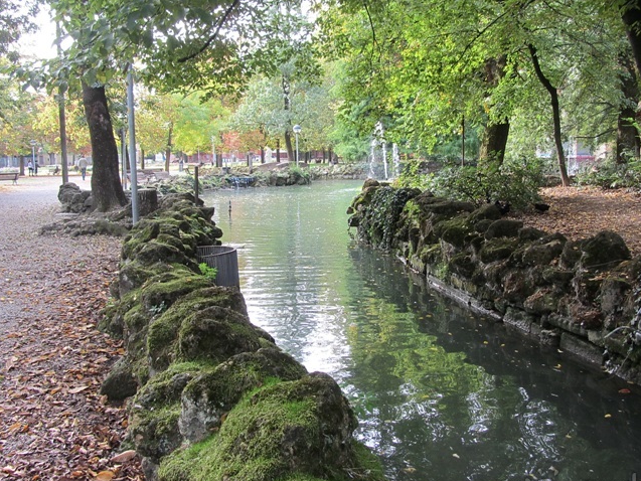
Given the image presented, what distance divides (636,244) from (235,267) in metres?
6.11

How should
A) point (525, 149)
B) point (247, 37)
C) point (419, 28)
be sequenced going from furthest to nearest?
1. point (525, 149)
2. point (419, 28)
3. point (247, 37)

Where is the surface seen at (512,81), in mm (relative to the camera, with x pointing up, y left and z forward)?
(3962, -4775, 15225)

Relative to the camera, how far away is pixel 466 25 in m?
12.1

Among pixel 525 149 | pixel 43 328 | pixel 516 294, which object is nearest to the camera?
pixel 43 328

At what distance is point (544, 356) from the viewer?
7470 mm

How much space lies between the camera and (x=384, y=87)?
44.9 ft

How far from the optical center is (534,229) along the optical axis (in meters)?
9.35

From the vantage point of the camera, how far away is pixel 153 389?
12.4 feet

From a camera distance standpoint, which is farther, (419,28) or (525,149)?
(525,149)

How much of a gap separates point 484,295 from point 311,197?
83.6ft

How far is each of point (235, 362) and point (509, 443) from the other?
2.97 metres

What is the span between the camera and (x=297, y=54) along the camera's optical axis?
11.4 meters

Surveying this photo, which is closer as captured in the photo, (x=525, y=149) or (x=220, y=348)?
(x=220, y=348)

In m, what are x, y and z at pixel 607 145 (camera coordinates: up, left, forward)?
(4.38, -13.19, 28.20)

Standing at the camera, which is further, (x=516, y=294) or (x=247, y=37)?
(x=247, y=37)

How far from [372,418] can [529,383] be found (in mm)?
1977

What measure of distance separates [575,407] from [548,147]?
23.0 meters

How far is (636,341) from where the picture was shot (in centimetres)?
621

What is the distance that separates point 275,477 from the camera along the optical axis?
253cm

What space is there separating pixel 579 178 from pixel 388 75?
28.2ft

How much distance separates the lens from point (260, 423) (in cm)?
277

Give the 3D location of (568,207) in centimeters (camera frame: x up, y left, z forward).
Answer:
(71, -540, 1340)
